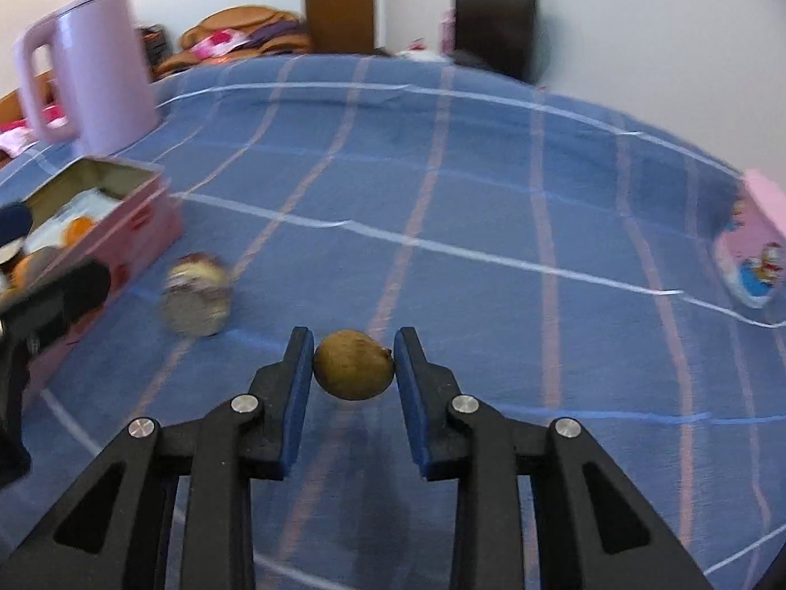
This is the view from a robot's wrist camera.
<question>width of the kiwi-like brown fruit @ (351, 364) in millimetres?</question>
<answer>27 mm</answer>
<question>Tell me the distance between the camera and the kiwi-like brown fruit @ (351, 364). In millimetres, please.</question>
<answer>107 mm</answer>
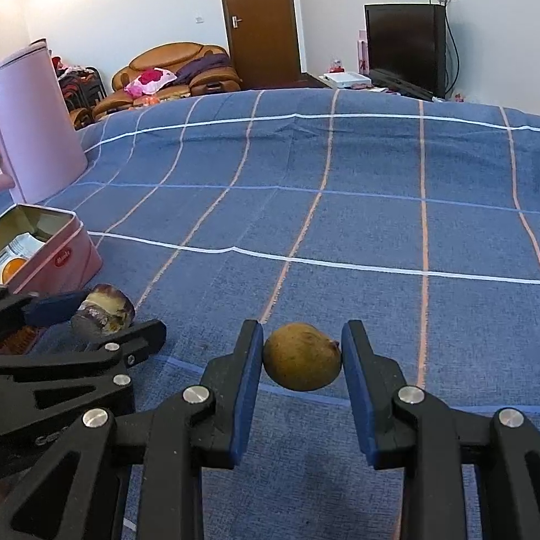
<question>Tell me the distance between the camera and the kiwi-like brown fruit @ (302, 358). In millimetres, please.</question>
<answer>108 mm</answer>
